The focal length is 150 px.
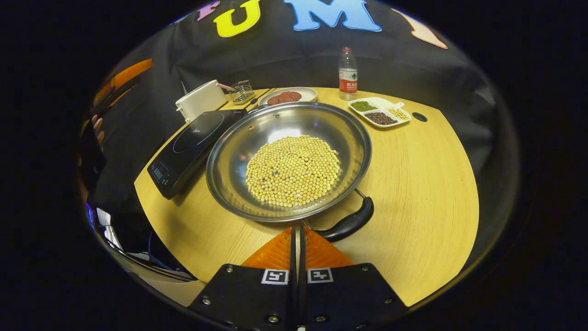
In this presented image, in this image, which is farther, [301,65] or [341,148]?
[301,65]

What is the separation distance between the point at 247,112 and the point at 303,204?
13.21 inches

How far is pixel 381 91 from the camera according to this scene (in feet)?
1.420

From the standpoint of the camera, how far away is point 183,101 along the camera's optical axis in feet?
1.302

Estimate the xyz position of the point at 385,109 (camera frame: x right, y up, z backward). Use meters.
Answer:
(0.264, 0.197, -0.336)

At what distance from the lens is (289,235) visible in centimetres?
12.4

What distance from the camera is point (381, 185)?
0.215 metres

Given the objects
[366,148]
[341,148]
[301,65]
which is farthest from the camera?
[301,65]

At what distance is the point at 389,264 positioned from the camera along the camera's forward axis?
12.9 cm

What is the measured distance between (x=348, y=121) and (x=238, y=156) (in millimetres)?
219

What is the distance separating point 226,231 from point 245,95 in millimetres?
583

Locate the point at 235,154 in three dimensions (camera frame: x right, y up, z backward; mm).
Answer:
(-116, 33, -273)

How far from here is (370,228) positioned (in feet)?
0.576

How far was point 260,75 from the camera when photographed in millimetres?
574

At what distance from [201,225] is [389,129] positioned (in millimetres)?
480

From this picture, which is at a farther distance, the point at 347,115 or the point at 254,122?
the point at 254,122

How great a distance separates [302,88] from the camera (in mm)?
486

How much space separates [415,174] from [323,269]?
26.0 cm

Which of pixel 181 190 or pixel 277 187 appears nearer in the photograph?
pixel 277 187

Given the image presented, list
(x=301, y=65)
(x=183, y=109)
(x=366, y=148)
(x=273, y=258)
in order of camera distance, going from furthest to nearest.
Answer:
(x=301, y=65) > (x=183, y=109) > (x=366, y=148) > (x=273, y=258)

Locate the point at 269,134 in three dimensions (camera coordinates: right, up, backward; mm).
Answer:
(-55, 85, -309)

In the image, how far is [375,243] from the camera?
0.158 meters

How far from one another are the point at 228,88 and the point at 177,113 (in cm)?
72.9
